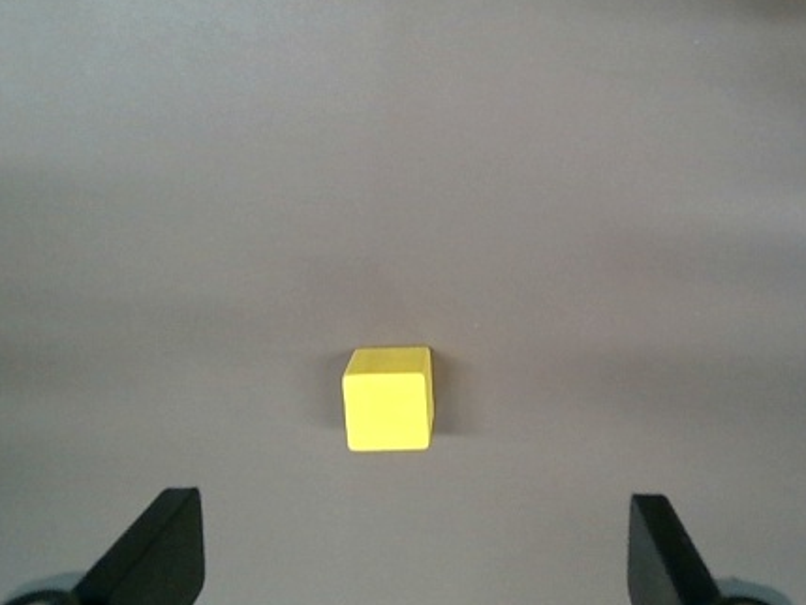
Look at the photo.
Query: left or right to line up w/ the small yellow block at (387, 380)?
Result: Pretty sure it's left.
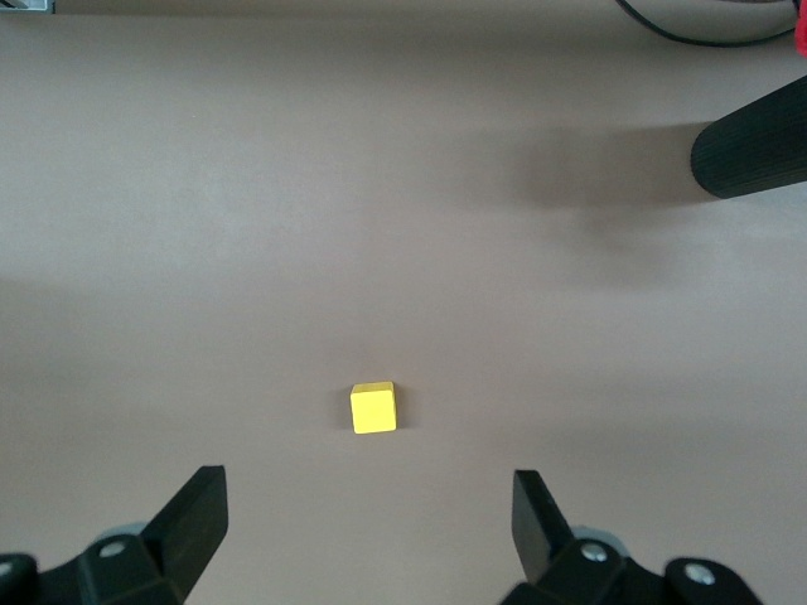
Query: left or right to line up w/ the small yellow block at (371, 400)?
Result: Pretty sure it's left.
